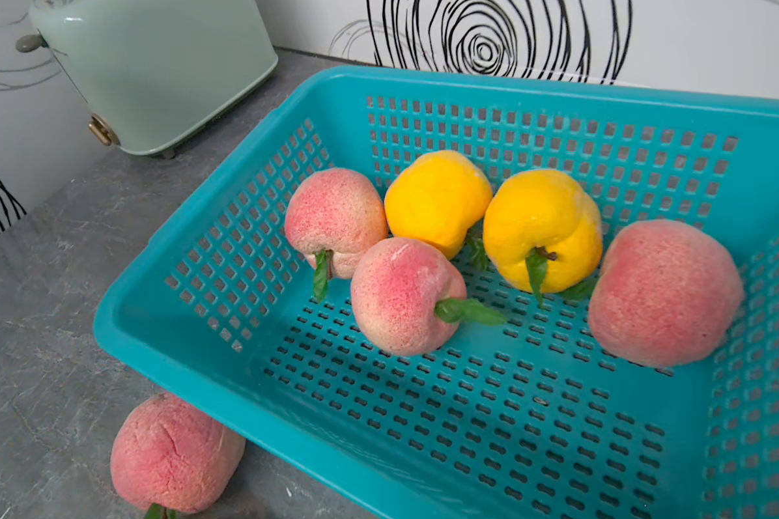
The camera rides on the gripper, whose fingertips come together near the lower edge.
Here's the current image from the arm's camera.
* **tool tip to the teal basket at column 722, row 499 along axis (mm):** 73
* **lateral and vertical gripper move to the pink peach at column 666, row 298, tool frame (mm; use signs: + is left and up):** (-142, -25)
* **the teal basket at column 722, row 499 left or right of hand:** right
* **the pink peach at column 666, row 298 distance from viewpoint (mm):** 224
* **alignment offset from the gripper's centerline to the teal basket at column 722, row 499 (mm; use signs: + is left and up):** (-152, -89)
